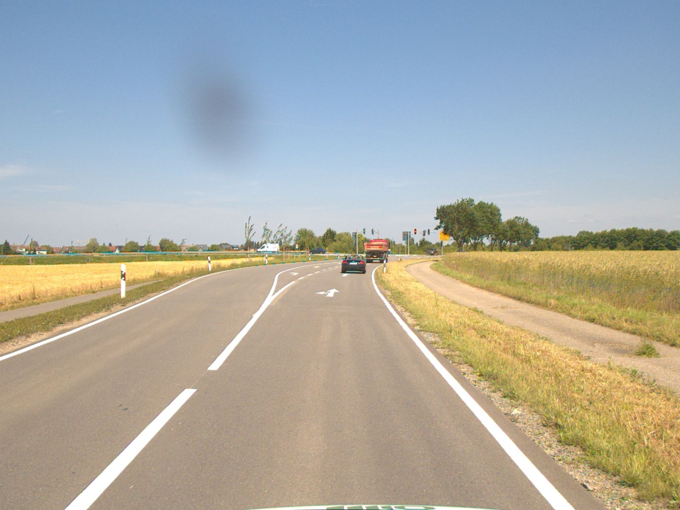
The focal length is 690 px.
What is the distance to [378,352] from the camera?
34.5 ft

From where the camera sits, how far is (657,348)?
467 inches

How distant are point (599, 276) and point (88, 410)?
66.7 ft

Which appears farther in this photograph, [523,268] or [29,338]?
[523,268]

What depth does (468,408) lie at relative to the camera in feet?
22.1

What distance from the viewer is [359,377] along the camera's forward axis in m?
8.38

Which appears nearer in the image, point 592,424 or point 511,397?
point 592,424

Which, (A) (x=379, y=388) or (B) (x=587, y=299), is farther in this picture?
(B) (x=587, y=299)

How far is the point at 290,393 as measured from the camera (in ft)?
24.0

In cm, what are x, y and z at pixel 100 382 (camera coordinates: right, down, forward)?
(-272, 138, 781)

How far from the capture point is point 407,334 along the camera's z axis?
1269 cm

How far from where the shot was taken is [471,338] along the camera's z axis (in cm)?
1190

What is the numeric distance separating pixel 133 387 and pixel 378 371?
299 centimetres

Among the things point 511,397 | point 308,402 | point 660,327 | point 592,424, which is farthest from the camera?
point 660,327

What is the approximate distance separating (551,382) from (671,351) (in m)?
5.64

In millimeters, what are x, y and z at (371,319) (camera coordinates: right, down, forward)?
(713, 1389, 15415)

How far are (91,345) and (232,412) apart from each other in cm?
519

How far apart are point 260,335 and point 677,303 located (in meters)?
10.9

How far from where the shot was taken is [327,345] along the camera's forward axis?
36.6 ft

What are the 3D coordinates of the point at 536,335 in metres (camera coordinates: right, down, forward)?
(3.81, 1.49, 13.31)

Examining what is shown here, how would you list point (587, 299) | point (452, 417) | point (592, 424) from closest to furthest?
point (592, 424) → point (452, 417) → point (587, 299)

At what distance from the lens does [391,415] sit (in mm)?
6395

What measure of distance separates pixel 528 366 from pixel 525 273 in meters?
23.6
